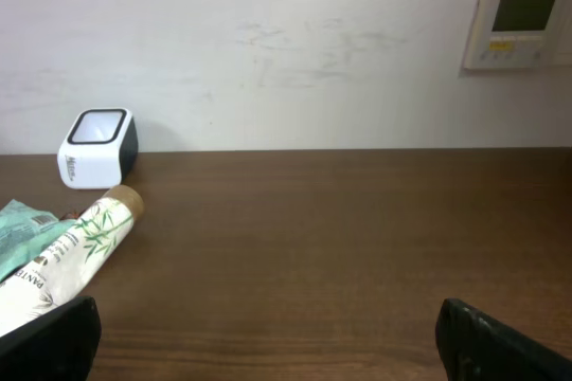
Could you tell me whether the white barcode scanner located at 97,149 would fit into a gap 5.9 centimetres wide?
no
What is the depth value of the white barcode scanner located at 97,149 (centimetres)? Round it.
49 centimetres
